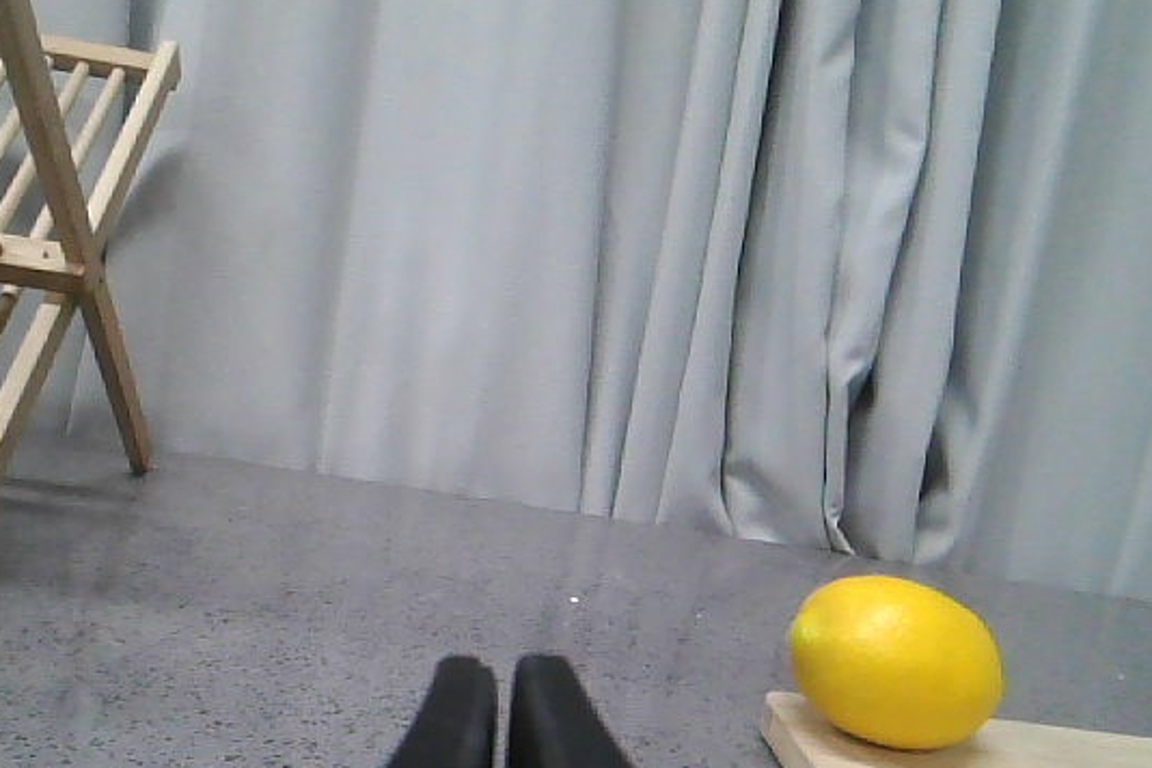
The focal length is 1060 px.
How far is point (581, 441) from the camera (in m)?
0.792
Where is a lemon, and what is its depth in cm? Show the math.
Pixel: (900, 665)
Edge pixels: (869, 740), (921, 585)
Apparent size = sqrt((921 - 869)^2 + (740 - 585)^2) = 163 px
True size ≈ 6.3 cm
Depth = focal length * true size / apparent size = 1060 * 6.3 / 163 = 41.0 cm
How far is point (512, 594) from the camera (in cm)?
58.9
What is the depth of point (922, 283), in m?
0.749
